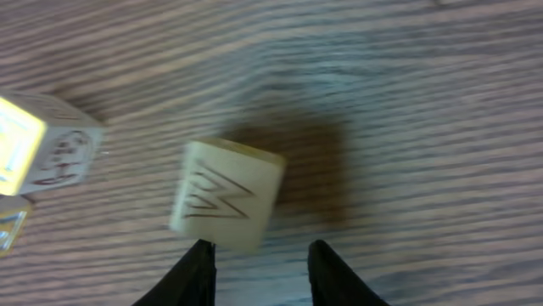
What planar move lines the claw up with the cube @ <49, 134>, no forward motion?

left: 77 millimeters, then up: 37 millimeters

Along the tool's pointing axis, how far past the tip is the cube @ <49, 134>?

roughly 17 millimeters

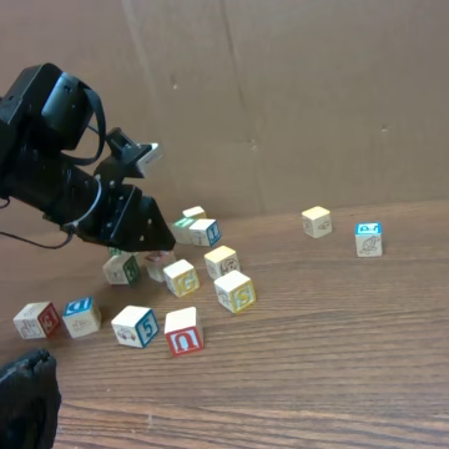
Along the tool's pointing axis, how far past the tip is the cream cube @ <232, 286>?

roughly 287 millimeters

